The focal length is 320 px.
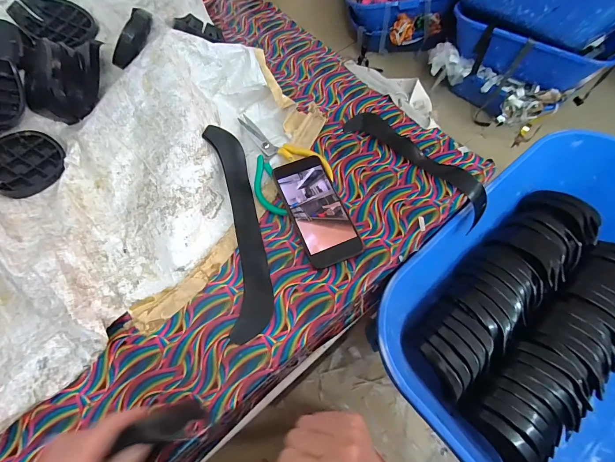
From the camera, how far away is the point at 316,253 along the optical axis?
431 mm

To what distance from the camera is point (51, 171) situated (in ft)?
1.557

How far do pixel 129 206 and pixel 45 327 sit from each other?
0.588 feet

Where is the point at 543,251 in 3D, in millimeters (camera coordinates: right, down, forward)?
(413, 36, 567)

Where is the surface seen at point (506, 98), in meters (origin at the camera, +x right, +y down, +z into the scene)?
(0.825, -0.549, 1.346)

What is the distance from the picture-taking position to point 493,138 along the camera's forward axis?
1443 millimetres

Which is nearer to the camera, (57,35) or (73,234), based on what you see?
(73,234)

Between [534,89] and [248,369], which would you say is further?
[534,89]

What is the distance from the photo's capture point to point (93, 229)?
1.459 feet

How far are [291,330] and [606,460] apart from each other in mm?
583

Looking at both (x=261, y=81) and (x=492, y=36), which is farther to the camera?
(x=492, y=36)

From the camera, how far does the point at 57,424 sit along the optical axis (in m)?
0.362

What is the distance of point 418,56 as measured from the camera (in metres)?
1.663

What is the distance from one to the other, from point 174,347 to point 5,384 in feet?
0.627

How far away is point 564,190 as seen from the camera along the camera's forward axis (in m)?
0.667

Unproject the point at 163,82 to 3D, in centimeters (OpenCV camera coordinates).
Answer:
(-20.2, -20.6, 45.2)

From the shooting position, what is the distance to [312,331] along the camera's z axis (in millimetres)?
398

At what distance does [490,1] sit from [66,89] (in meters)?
1.490

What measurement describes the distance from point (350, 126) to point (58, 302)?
47.5cm

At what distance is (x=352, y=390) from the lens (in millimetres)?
994

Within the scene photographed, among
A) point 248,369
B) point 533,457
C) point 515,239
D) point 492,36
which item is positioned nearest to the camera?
point 248,369

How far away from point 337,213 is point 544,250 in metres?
0.399

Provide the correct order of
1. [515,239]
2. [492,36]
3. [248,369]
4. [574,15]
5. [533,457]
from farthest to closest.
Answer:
[492,36], [574,15], [515,239], [533,457], [248,369]
